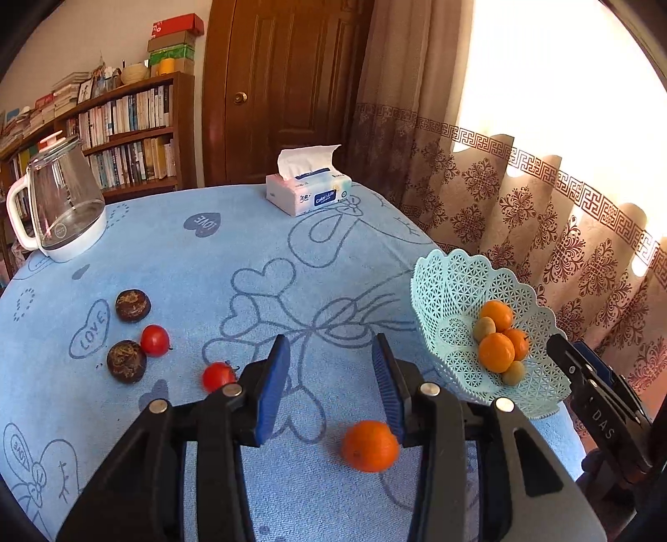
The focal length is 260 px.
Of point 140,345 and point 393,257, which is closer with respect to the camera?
point 140,345

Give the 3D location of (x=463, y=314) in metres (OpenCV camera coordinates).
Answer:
(0.161, 0.048, 0.279)

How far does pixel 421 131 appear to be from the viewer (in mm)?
874

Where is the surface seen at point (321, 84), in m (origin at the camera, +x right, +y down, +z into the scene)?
(-0.048, -0.986, 1.057)

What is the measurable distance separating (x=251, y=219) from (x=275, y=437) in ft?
1.03

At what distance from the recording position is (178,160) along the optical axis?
0.94 meters

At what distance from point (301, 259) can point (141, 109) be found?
1226 millimetres

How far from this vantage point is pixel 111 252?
0.908 ft

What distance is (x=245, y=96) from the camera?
39.88 inches

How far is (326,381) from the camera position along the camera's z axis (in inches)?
7.88

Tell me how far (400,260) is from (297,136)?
116.3cm

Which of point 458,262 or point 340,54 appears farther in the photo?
point 340,54

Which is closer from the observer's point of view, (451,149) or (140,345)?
(140,345)

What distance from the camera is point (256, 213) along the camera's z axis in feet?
1.29

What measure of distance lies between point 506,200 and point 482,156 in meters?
0.22

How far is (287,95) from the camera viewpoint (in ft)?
3.49

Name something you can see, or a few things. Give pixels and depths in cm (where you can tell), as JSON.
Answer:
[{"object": "bookshelf", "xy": [125, 121]}, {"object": "glass kettle", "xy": [62, 200]}, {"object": "orange", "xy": [369, 445], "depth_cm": 13.0}, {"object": "tissue box", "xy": [308, 187], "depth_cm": 38.7}, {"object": "pale blue lattice basket", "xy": [450, 292], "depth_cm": 28.3}]

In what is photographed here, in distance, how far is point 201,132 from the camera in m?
1.07
